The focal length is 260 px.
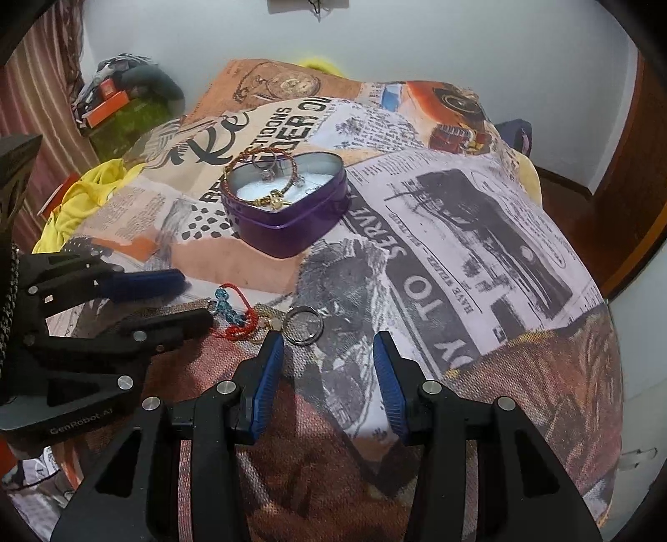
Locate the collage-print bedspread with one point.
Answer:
[479, 250]

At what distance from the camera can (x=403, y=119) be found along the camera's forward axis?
32.9 cm

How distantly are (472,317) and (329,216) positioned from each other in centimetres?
11.4

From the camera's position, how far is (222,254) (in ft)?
0.579

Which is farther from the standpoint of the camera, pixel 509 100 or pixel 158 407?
pixel 509 100

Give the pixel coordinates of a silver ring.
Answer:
(304, 325)

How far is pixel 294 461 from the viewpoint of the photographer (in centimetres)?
9.1

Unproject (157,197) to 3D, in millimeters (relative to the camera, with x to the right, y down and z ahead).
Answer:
(-166, -78, 208)

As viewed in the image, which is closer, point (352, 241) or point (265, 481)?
point (265, 481)

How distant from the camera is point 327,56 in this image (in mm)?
980

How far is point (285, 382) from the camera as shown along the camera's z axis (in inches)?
4.65

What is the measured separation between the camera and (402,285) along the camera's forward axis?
0.141 meters

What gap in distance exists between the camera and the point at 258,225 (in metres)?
0.155

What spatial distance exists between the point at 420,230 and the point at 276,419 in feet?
0.487

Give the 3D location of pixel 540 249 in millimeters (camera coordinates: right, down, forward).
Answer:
(174, -21, 153)

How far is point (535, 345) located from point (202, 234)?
24.8cm

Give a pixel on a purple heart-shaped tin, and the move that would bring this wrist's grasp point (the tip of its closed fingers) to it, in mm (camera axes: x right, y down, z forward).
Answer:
(292, 229), offset (-21, -65, 24)

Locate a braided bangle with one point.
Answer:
(267, 156)

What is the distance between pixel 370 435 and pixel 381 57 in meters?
1.479

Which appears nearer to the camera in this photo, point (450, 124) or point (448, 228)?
point (448, 228)

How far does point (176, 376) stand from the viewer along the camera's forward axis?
11.7cm
